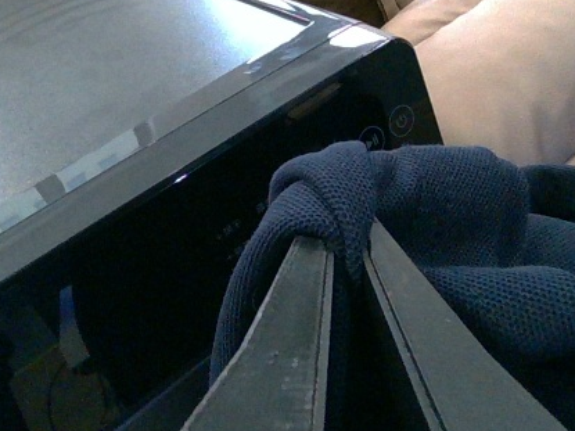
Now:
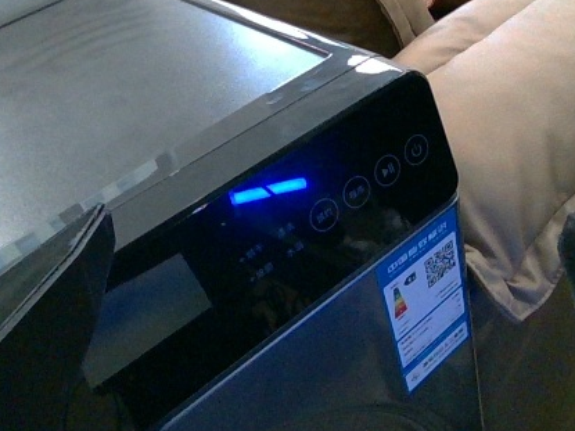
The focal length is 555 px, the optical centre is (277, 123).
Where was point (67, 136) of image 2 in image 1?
[36, 110]
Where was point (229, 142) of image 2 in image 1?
[205, 113]
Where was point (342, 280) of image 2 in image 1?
hidden
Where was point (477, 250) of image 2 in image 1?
hidden
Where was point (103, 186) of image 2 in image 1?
[72, 161]
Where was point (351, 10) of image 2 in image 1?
out of view
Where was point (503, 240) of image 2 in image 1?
hidden
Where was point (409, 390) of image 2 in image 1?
hidden
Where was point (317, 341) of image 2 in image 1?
hidden
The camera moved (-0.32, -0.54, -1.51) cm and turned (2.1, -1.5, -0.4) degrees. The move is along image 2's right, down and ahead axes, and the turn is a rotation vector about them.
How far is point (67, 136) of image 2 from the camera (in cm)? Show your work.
In image 1: (36, 110)
Lens distortion: small
With the camera's turn undone = (36, 110) rotated by (-2.1, 1.5, 0.4) degrees = (53, 129)
Disparity in x = 53 - 67 = -14 px
Pixels from centre = 53 - 277 = -224 px
Depth = (focal length * move right - pixels from centre * move ahead) / disparity = (555 * (-0.32) - (-224) * (-1.51)) / (-14) = (-177.6 - 338.24) / (-14) = -515.84 / (-14) = 36.8 cm
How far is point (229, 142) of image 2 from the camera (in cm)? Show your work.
In image 1: (205, 113)
Lens distortion: small
With the camera's turn undone = (205, 113) rotated by (-2.1, 1.5, 0.4) degrees = (220, 133)
Disparity in x = 220 - 229 = -9 px, too small to triangulate
Estimated depth ≈ 31.0 cm
